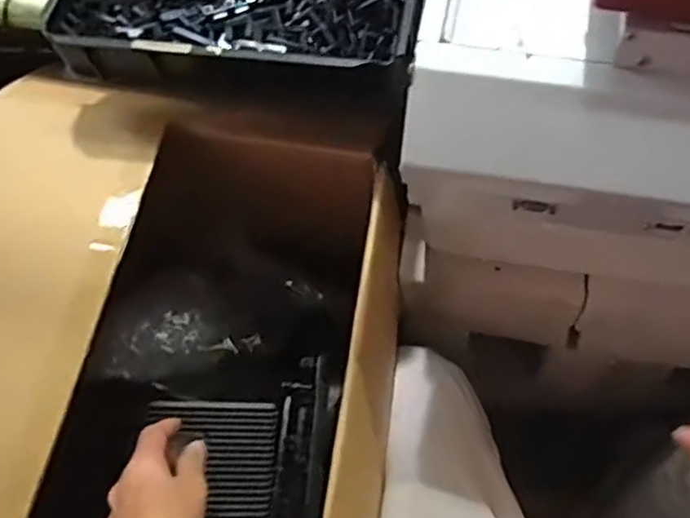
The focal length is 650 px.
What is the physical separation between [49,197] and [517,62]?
1.339ft

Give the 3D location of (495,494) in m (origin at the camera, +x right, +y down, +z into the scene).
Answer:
(0.153, 0.228, 0.656)

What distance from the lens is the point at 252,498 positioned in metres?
0.667

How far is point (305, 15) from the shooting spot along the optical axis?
1.756 ft

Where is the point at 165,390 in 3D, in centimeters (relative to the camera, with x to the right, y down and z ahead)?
(-20.2, 14.8, 82.5)

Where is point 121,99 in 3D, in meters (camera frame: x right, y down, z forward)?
(-0.203, -0.153, 0.631)

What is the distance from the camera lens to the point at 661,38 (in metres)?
0.326

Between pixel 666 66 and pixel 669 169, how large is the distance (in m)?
0.060

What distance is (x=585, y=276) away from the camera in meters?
0.661

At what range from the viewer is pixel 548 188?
15.36 inches

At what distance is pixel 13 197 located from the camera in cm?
57.7

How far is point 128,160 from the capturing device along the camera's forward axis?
0.600 meters

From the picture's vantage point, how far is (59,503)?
0.736 meters

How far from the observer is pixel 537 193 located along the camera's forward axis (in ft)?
1.301
